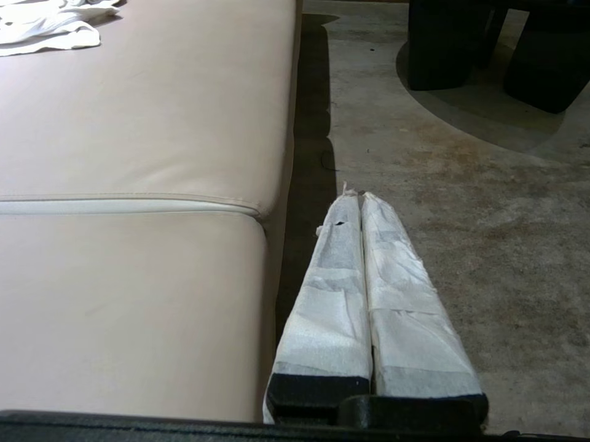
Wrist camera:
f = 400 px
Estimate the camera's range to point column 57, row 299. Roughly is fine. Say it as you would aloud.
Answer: Thirty-five centimetres
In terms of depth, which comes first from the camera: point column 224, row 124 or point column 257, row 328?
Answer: Point column 257, row 328
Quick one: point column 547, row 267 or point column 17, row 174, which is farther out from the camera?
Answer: Point column 547, row 267
